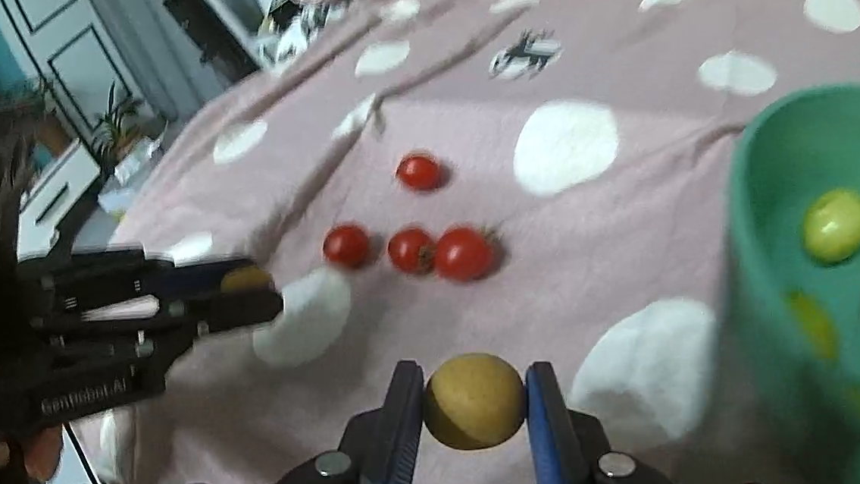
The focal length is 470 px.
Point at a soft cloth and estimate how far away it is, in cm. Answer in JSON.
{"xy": [566, 28], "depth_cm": 44.5}
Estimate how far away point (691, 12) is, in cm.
39.3
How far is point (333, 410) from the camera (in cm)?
21.5
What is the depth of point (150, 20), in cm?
150.0
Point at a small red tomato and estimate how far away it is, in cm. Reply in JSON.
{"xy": [410, 251], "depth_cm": 25.1}
